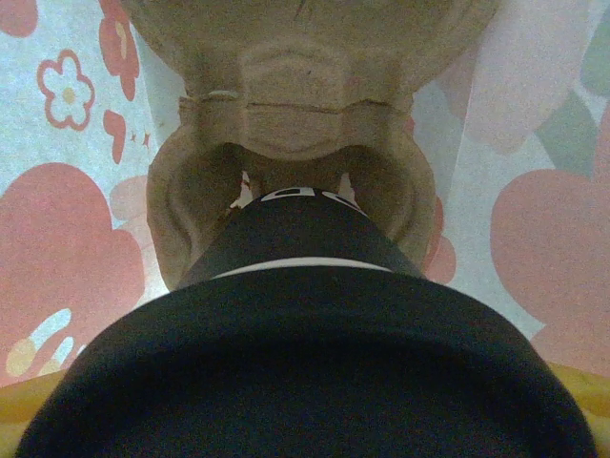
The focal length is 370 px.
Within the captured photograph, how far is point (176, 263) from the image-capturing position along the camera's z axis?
15.6cm

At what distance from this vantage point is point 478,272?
0.23 m

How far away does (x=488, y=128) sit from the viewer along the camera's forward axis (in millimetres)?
176

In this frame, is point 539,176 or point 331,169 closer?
point 331,169

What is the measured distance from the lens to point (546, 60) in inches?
6.33

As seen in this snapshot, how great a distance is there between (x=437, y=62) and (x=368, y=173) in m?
0.05

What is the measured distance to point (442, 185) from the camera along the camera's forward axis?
0.631 ft

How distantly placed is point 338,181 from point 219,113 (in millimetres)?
54

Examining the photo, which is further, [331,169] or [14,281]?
[14,281]

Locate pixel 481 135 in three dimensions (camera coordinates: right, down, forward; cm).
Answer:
(8.5, -4.5, 17.8)

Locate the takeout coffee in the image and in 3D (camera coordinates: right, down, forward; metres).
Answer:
[305, 383], at (0.000, 0.020, 0.047)

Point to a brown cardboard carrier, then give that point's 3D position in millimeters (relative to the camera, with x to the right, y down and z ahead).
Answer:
(315, 114), at (3, -42, 137)

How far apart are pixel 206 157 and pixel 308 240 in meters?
0.08

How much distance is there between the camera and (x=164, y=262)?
156mm

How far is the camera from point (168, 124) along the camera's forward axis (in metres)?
0.16

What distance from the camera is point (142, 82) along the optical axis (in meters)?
0.15

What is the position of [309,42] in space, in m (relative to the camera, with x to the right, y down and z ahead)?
(0.001, -0.064, 0.127)

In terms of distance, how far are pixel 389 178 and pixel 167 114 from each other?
0.10 m

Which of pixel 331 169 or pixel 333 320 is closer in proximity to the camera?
pixel 333 320
